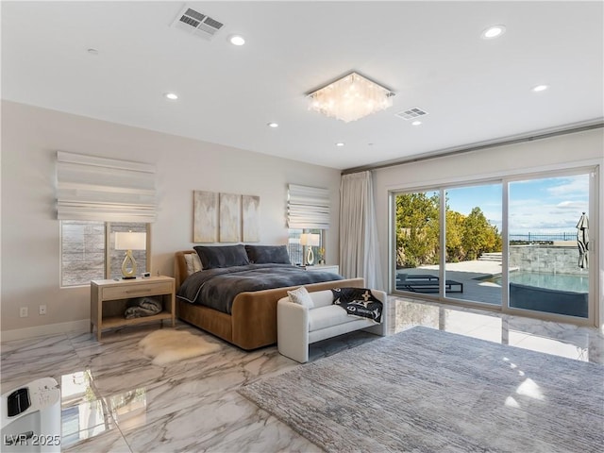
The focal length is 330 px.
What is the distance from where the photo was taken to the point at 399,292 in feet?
21.7

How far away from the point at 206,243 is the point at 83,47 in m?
3.06

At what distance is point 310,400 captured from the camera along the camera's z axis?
2.39 m

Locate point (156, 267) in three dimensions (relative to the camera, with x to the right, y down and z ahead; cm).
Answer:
(-208, 58, 468)

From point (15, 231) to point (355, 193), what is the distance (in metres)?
5.56

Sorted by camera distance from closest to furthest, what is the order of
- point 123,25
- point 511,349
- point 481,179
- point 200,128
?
point 123,25
point 511,349
point 200,128
point 481,179

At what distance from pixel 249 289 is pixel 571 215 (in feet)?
15.1

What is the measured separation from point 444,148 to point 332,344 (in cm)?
392

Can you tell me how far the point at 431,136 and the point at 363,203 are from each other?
87.0 inches

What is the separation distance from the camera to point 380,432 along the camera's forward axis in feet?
6.64

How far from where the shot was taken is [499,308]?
5273 millimetres

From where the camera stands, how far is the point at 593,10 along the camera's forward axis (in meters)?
2.17

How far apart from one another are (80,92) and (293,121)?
2368 millimetres

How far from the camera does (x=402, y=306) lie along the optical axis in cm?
562

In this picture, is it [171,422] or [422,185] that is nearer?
[171,422]

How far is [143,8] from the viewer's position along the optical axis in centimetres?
218

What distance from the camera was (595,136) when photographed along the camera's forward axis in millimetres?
4340

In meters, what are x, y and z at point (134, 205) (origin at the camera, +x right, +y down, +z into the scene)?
(-2.26, -0.29, 4.44)

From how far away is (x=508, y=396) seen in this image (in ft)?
8.09

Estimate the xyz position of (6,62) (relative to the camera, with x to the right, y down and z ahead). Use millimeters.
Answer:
(-2579, -1427, 2865)

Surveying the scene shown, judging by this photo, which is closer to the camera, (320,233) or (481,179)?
(481,179)

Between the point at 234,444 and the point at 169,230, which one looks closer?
the point at 234,444

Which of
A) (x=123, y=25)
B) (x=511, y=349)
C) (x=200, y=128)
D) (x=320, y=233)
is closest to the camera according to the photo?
(x=123, y=25)
